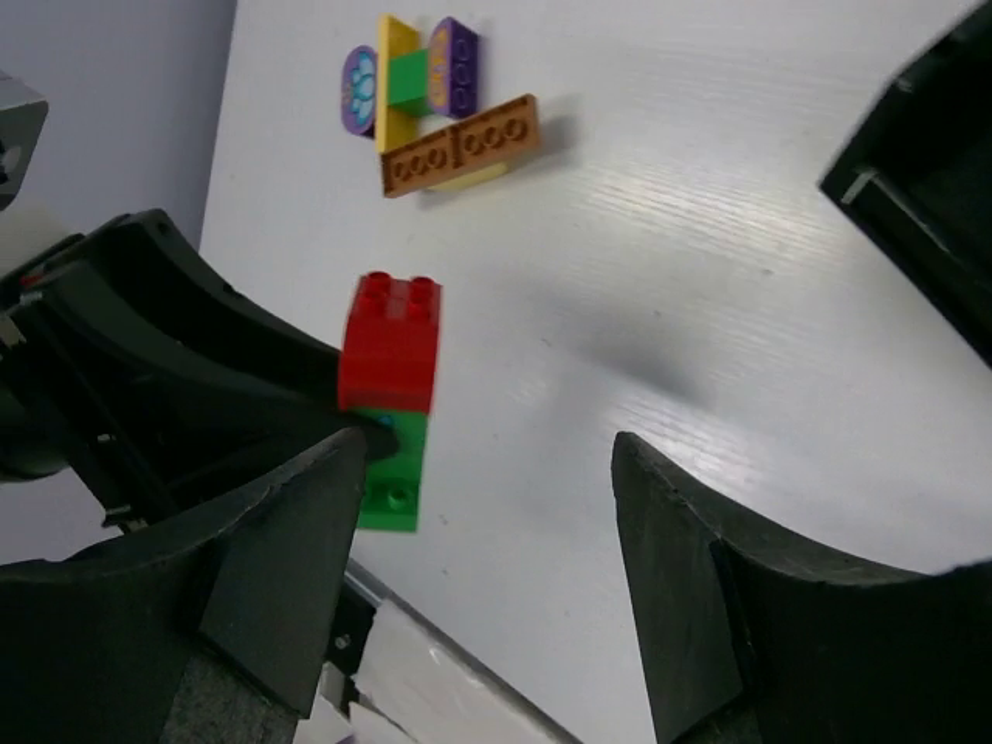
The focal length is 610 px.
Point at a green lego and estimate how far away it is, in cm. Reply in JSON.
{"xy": [408, 70], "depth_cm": 40.8}
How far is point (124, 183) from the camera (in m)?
0.598
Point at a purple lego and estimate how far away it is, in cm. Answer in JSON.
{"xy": [453, 50], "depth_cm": 38.9}
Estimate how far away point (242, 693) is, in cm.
8.4
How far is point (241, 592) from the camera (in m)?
0.083
